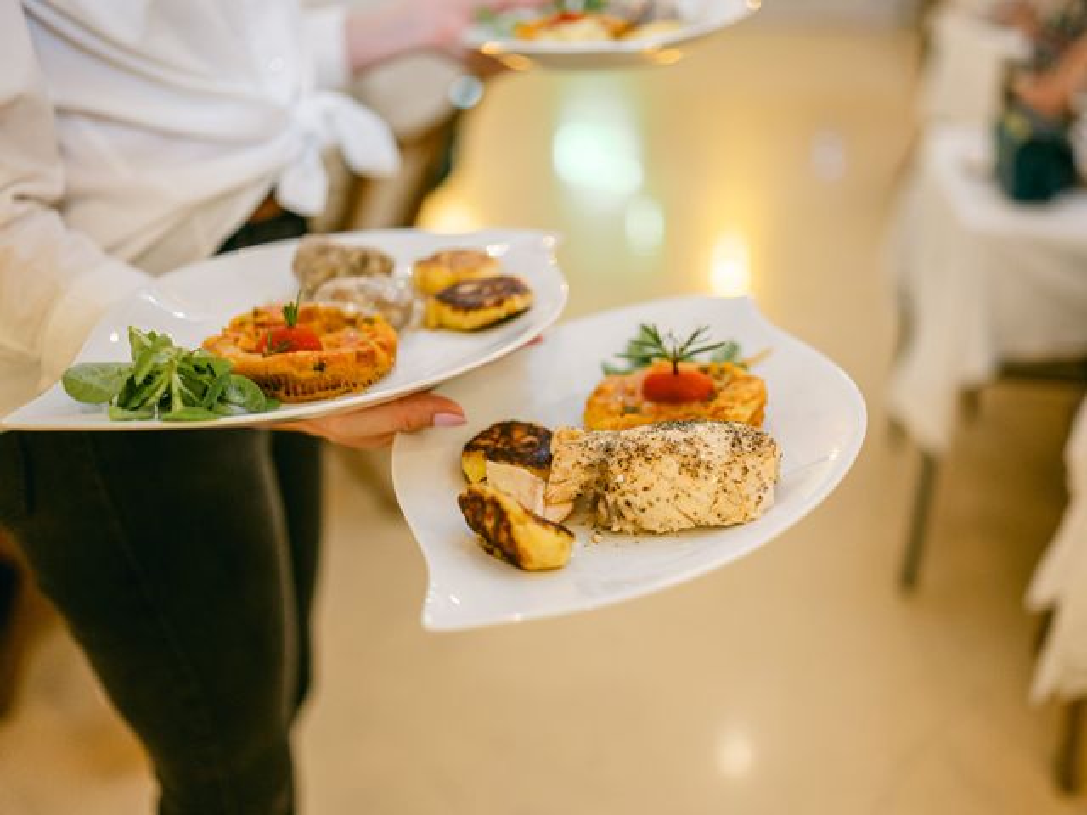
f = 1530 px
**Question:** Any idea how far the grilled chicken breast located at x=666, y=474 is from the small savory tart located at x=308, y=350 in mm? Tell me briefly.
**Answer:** Close to 225 mm.

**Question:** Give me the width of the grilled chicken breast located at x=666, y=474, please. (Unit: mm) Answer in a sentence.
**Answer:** I'd put it at 58 mm.

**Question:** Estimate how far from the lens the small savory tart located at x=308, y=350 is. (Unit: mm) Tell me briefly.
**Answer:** Maybe 884 mm.

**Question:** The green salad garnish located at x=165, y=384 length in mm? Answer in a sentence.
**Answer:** I'd say 115 mm.

